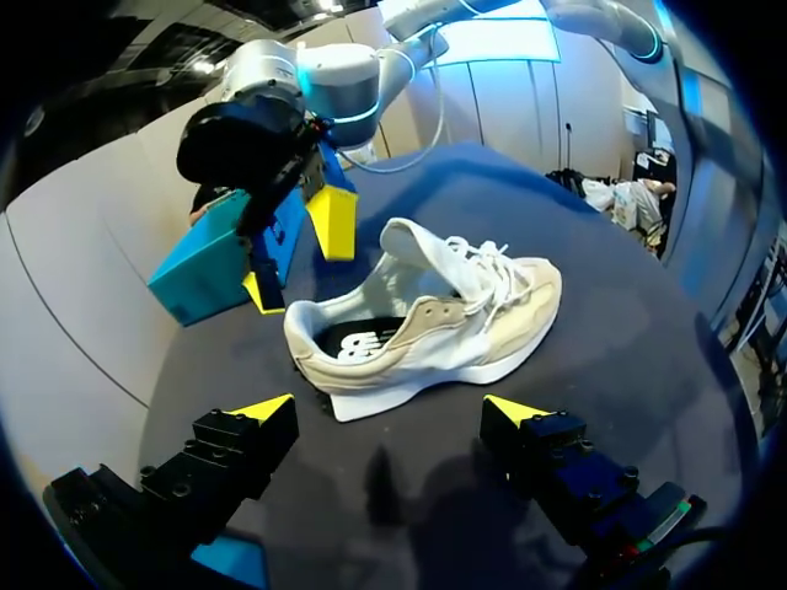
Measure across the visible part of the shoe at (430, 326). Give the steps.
Actual size: about 14.9 cm
Endpoints: (377, 263), (480, 384)
Apparent size = sqrt((480 - 377)^2 + (384 - 263)^2) = 159 px
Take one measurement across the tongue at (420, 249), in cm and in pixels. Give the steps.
Actual size: about 8.6 cm
Endpoints: (384, 228), (480, 285)
Apparent size = sqrt((480 - 384)^2 + (285 - 228)^2) = 112 px
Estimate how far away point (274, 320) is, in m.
0.388
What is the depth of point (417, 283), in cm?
24.4
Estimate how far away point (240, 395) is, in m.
0.297
